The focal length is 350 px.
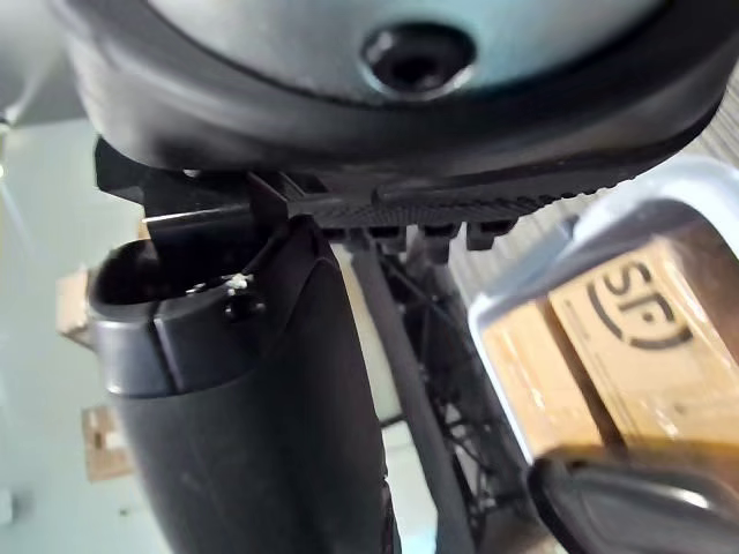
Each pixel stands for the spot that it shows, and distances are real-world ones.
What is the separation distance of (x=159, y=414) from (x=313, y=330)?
26 millimetres

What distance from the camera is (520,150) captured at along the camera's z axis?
52mm

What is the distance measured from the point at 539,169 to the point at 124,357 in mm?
73

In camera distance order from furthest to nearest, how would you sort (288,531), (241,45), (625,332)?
1. (625,332)
2. (288,531)
3. (241,45)

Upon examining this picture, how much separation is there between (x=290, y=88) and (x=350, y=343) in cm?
4.8

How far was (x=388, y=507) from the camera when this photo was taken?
0.289ft

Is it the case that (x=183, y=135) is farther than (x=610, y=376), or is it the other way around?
(x=610, y=376)

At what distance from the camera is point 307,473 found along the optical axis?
62 mm

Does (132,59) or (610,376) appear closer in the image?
(132,59)

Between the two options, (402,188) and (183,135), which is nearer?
(183,135)

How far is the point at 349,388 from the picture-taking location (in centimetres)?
7.0

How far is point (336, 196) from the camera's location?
2.96 inches

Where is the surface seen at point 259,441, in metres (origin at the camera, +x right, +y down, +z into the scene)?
(-0.019, 0.025, 0.055)

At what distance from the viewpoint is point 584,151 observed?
5.6 cm

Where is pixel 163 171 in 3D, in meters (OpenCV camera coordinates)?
(-0.037, -0.020, 0.061)

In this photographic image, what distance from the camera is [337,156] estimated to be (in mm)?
52

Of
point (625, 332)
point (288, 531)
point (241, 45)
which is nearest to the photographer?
point (241, 45)

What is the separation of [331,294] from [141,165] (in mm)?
42

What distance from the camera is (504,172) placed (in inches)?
2.57

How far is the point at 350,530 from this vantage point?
7.2 cm

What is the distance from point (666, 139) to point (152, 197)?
0.087m

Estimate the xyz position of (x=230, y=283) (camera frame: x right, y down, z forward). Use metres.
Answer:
(-0.021, 0.000, 0.050)

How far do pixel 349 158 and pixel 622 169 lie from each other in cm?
5.1
